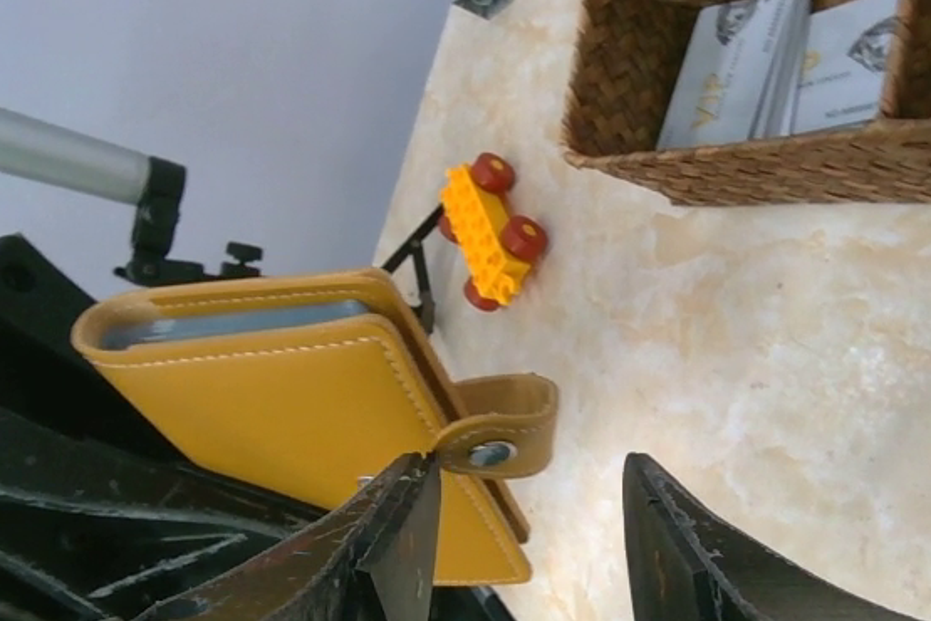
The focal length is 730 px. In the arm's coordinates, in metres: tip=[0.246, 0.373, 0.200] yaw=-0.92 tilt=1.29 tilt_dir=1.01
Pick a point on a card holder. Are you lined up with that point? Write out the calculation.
Card holder: at (291, 405)
Going straight down, the gripper lands at: (923, 504)
Error right in the image ~ -0.030 m
Error up in the image ~ 0.013 m
Image right, in the arm's axes = (cos(yaw), sin(yaw)) = (cos(-0.92), sin(-0.92)) = (0.606, -0.796)
Image up, in the arm's axes = (-sin(yaw), cos(yaw)) = (0.796, 0.606)
Move = error right * image right + error up * image up = -0.030 * (0.606, -0.796) + 0.013 * (0.796, 0.606) = (-0.008, 0.032) m
Goal = tip + move = (0.246, 0.373) + (-0.008, 0.032) = (0.238, 0.405) m
Length of the move = sqrt((-0.008)**2 + 0.032**2) = 0.033 m
Lined up (within 0.02 m)? 0.033 >= 0.02, so no
